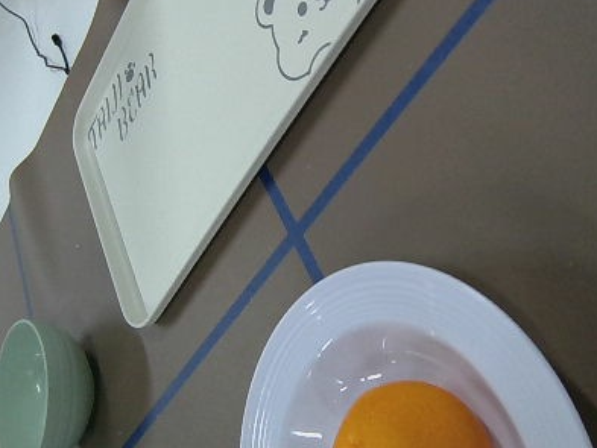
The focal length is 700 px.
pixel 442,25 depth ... 36.7 cm
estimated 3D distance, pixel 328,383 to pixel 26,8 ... 110.1 cm
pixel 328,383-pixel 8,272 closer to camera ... pixel 328,383
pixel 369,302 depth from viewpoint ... 34.7 cm
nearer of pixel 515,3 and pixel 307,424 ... pixel 515,3
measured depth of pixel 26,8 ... 124.1 cm
